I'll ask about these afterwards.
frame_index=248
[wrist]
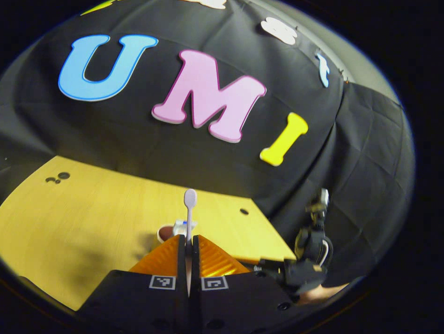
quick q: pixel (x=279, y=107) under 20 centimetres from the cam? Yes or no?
No
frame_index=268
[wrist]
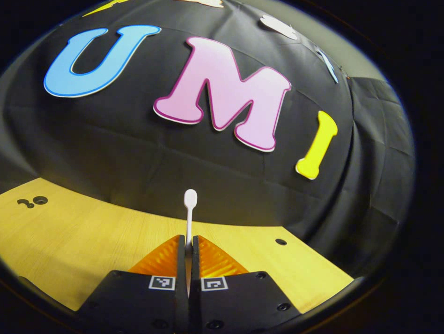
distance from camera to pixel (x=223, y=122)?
37.3 centimetres
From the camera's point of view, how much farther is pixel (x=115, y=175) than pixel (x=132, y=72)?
8.0 centimetres
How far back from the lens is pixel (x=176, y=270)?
7.0 centimetres
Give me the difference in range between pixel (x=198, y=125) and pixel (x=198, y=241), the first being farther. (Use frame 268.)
23.8 centimetres
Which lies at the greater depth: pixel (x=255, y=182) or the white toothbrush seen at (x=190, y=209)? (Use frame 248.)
Pixel (x=255, y=182)
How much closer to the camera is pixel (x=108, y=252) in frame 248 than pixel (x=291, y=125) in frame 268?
21.5 centimetres
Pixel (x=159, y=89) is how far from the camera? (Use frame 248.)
39.7 centimetres
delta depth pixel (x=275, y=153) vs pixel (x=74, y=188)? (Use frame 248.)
37.9 centimetres
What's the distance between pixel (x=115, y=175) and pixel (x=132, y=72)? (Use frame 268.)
31.9 centimetres
